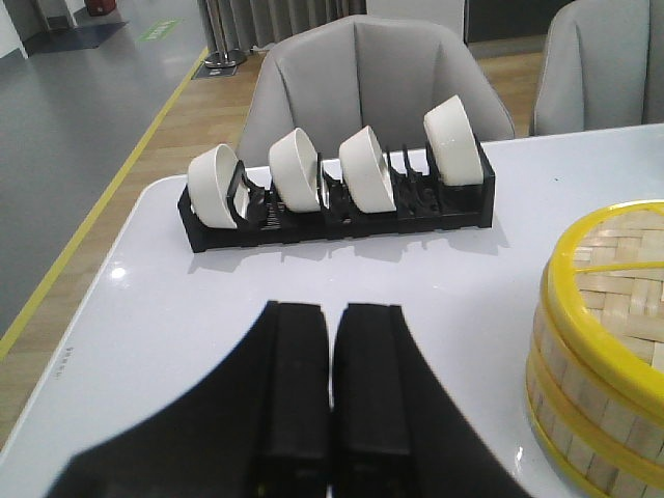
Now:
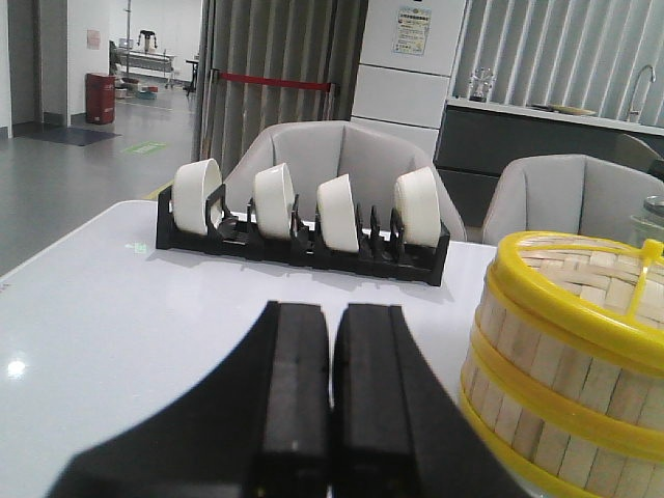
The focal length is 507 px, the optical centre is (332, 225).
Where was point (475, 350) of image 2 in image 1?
[538, 373]
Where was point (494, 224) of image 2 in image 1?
[545, 100]
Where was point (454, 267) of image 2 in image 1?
[506, 185]
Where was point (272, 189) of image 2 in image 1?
[288, 165]
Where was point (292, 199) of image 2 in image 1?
[314, 159]
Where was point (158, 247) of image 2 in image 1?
[195, 251]
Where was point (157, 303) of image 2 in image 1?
[209, 335]
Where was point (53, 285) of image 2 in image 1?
[110, 336]
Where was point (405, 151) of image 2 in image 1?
[429, 39]
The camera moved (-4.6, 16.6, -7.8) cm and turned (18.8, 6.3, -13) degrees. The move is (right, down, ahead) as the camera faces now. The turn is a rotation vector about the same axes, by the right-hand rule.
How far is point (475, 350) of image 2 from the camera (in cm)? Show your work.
Match in image 1: (538, 373)
Lens distortion: small
With the camera's turn undone = (538, 373) rotated by (-18.8, -6.3, 13) degrees = (443, 616)
Shift in y = 616 - 350 = 266 px
Pixels from centre = 616 - 225 = 391 px
Depth = (focal length × move down - pixels from centre × move ahead) / shift = (507 × 16.6 - 391 × (-7.8)) / 266 = (8416.2 - (-3049.8)) / 266 = 11466 / 266 = 43.1 cm
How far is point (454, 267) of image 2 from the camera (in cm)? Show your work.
Match in image 1: (506, 185)
Lens distortion: small
With the camera's turn undone = (506, 185) rotated by (-18.8, -6.3, 13) degrees = (437, 386)
Shift in y = 386 - 267 = 119 px
Pixels from centre = 386 - 225 = 161 px
Depth = (focal length × move down - pixels from centre × move ahead) / shift = (507 × 16.6 - 161 × (-7.8)) / 119 = (8416.2 - (-1255.8)) / 119 = 9672 / 119 = 81.3 cm
